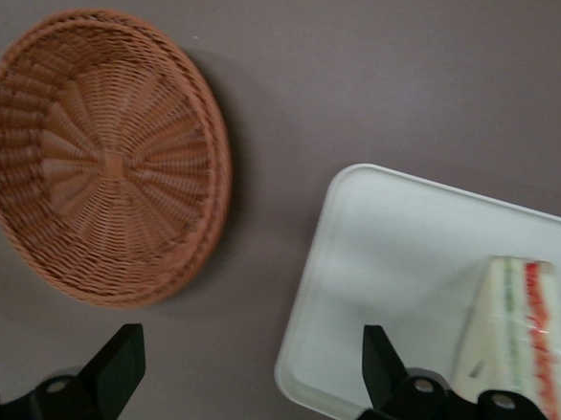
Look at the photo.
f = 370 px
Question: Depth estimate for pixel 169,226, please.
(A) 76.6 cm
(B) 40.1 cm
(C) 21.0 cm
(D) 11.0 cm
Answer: (B)

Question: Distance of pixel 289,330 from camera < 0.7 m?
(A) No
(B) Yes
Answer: (B)

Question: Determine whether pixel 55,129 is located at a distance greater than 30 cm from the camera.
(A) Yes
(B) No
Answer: (A)

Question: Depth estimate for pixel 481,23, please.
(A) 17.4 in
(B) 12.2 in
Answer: (B)

